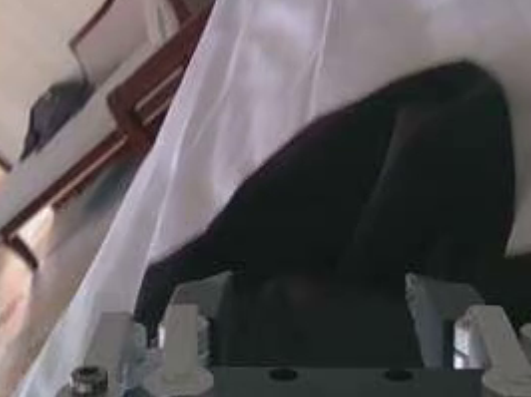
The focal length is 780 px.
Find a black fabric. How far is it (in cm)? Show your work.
Position in the image: (60, 100)
Opposite edges: (25, 138), (84, 79)
Size in the image = sqrt((84 - 25)**2 + (138 - 79)**2) = 83 px
Actual size ~ 43.5 cm
Distance from the camera = focal length * actual size / size in the image = 780 * 43.5 / 83 = 408.8 cm
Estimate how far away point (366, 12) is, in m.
0.678
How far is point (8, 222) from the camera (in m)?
3.760
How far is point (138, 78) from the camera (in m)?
1.816
